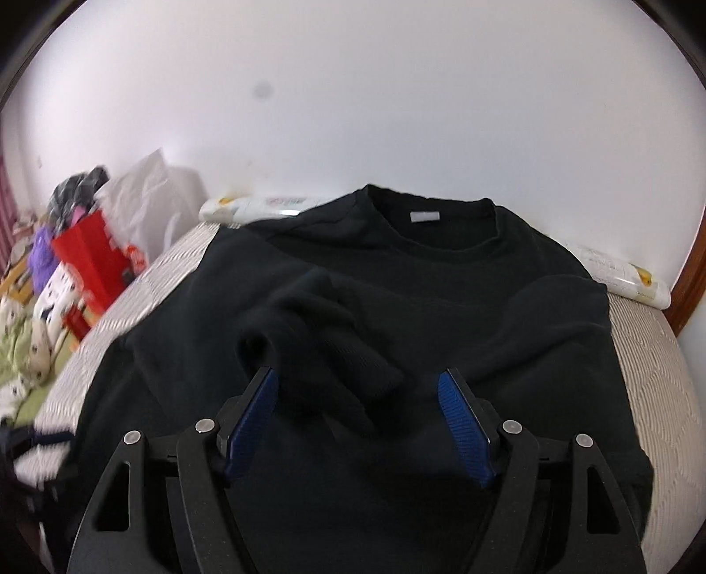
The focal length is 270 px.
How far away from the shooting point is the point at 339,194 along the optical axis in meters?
0.416

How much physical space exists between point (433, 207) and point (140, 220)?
0.564m

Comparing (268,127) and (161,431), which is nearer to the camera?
(161,431)

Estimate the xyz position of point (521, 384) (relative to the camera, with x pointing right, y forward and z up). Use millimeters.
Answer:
(133, 184, -68)

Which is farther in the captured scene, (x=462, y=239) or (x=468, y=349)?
(x=462, y=239)

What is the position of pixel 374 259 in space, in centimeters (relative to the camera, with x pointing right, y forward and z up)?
(2.2, 32.3, 4.8)

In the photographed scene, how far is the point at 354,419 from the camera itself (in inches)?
7.79

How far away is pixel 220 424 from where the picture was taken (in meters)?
0.074

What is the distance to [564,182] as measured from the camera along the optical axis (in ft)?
0.866

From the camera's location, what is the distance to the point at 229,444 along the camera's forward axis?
0.066 m

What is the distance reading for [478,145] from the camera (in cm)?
28.8

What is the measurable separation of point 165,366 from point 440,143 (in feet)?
1.414

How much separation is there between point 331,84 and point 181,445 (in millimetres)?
411

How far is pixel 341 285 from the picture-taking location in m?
0.290

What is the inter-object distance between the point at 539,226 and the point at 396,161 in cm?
22.8

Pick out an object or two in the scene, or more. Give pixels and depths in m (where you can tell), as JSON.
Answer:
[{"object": "black sweatshirt", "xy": [441, 309], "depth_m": 0.253}, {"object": "sleeve", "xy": [327, 353]}]

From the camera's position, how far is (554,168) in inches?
10.17

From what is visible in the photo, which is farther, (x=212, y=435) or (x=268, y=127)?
(x=268, y=127)
